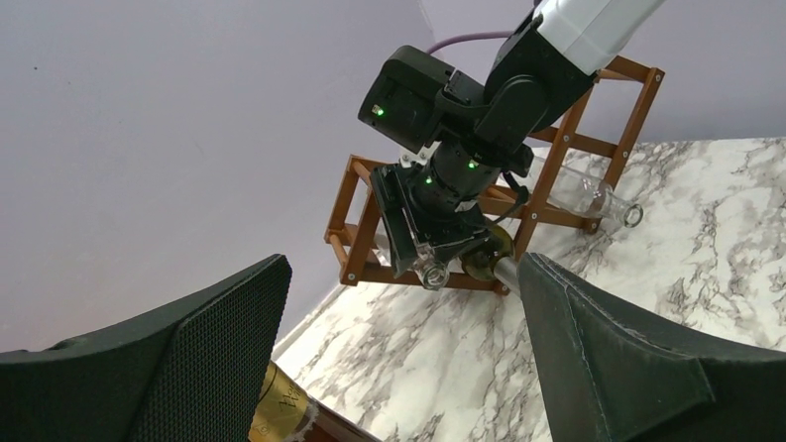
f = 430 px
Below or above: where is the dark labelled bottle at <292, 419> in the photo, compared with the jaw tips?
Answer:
Below
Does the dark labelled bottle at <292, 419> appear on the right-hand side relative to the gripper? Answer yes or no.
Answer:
No
